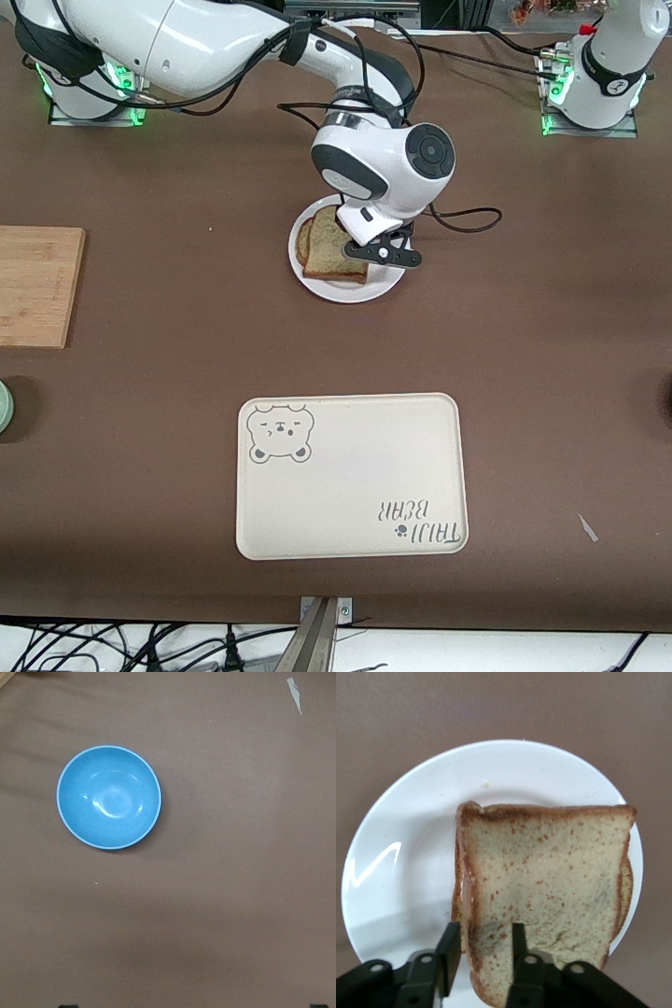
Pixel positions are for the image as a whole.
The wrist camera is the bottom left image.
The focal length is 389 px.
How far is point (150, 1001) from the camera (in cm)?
58.9
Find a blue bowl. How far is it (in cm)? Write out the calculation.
Pixel: (109, 797)
Endpoints: (56, 797), (161, 797)
Apparent size = 161 − 56 = 105 px
Actual size ≈ 13.5 cm
Distance = focal length × actual size ÷ apparent size = 389 × 13.5 ÷ 105 = 50.0 cm
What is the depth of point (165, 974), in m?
0.586
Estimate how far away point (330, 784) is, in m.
0.574
